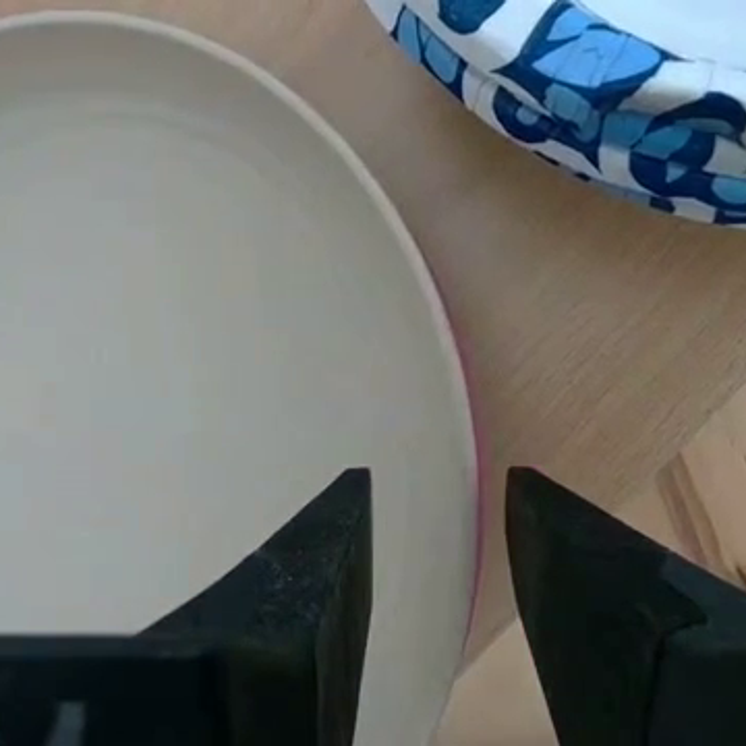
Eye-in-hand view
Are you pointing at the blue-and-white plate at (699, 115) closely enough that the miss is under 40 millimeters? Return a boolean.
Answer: False
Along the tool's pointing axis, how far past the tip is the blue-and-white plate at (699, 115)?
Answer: Approximately 0.7 centimeters.
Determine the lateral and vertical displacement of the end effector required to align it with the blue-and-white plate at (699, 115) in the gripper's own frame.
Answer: Right: 3.5 centimeters and up: 5.7 centimeters.
